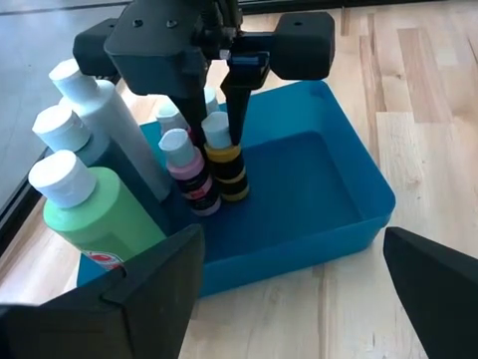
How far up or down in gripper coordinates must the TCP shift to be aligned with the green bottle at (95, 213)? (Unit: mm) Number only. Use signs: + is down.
26
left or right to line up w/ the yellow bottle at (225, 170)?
left
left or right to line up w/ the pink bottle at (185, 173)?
left
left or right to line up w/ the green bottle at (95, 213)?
left
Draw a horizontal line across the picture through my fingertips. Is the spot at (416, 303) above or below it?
below
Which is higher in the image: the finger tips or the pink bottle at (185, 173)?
the pink bottle at (185, 173)
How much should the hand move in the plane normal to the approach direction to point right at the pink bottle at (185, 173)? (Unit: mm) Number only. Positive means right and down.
-82, 34
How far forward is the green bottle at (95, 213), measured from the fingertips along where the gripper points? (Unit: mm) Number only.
74
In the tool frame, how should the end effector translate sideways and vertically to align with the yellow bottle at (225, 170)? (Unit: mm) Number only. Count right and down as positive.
-49, 39
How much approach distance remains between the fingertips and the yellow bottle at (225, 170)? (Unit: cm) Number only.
19.8
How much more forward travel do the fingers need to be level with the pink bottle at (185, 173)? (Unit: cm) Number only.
17.5
